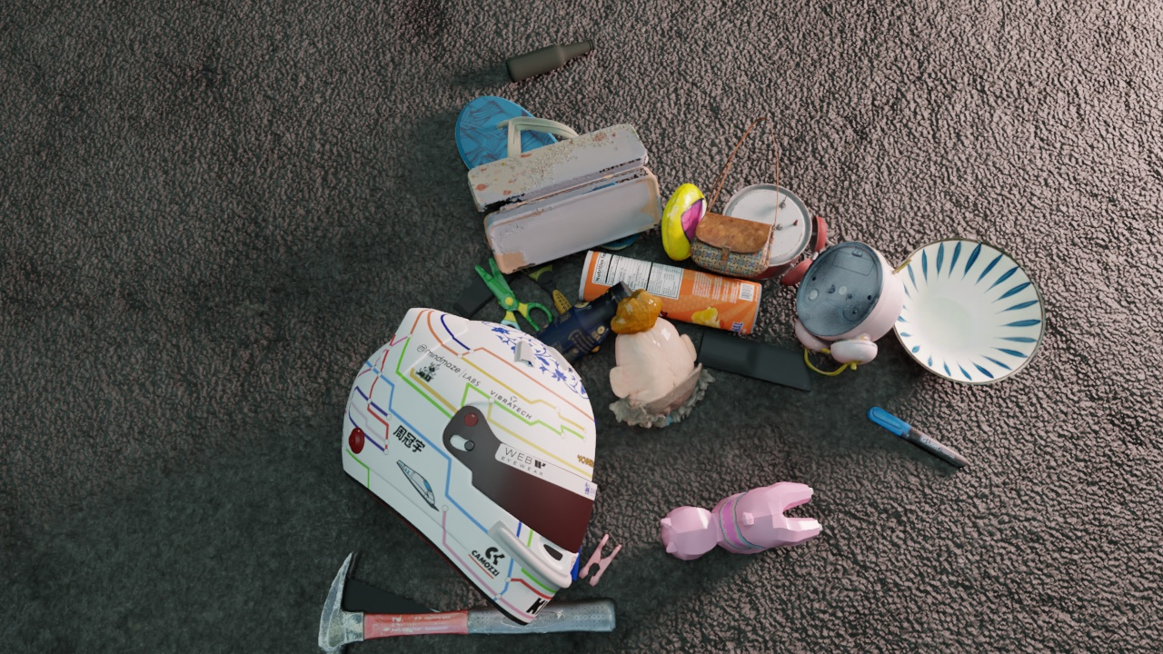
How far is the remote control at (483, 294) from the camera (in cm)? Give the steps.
Edge pixels: (466, 318), (515, 272)
True size across the view ≈ 8.4 cm
Size in pixels = √((515 - 466)² + (318 - 272)²) = 67 px
Focal length ≈ 830 px
Depth = focal length × true size / size in pixels = 830 × 8.4 / 67 = 104.1 cm
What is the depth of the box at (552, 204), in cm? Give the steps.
Edge pixels: (476, 207), (647, 153)
True size across the view ≈ 22.0 cm
Size in pixels = √((647 - 476)² + (207 - 153)²) = 179 px
Depth = focal length × true size / size in pixels = 830 × 22.0 / 179 = 102.0 cm
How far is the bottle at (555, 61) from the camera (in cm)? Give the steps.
Edge pixels: (507, 72), (593, 45)
True size across the view ≈ 12.2 cm
Size in pixels = √((593 - 507)² + (72 - 45)²) = 90 px
Depth = focal length × true size / size in pixels = 830 × 12.2 / 90 = 112.5 cm
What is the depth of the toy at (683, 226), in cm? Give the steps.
Edge pixels: (693, 183), (668, 256)
True size across the view ≈ 9.4 cm
Size in pixels = √((693 - 668)² + (256 - 183)²) = 77 px
Depth = focal length × true size / size in pixels = 830 × 9.4 / 77 = 101.3 cm
